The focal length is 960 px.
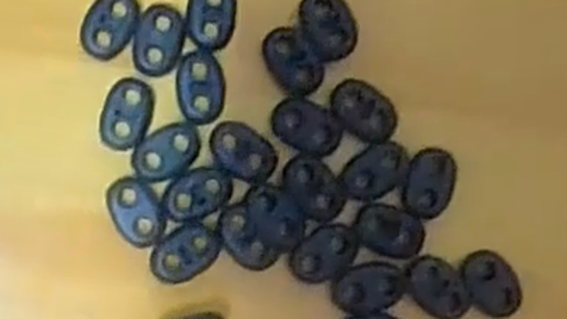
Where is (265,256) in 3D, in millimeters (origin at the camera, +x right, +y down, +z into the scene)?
(-6, 30, 295)

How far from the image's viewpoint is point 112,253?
30.9 centimetres

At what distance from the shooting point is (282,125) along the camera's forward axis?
29.9cm

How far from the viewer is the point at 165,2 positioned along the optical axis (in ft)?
0.96

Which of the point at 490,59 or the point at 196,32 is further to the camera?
the point at 490,59

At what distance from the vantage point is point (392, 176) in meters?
0.30

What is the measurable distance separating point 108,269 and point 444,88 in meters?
0.12

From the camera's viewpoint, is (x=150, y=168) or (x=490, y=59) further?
(x=490, y=59)

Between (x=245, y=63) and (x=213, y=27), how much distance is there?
1.5cm

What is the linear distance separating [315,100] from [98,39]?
6.9cm

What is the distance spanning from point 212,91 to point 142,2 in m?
0.03

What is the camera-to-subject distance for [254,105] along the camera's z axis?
0.976 feet

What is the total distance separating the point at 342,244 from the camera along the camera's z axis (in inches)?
11.78

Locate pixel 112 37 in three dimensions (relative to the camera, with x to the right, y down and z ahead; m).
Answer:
(-0.052, -0.037, 0.289)

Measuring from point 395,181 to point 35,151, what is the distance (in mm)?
114

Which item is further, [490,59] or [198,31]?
[490,59]

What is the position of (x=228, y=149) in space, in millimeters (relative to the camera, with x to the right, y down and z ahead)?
(-17, -3, 295)

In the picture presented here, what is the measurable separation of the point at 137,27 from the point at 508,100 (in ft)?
0.40

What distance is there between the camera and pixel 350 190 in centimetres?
30.1

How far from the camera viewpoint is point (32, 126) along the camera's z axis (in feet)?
0.99

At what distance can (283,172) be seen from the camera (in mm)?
298
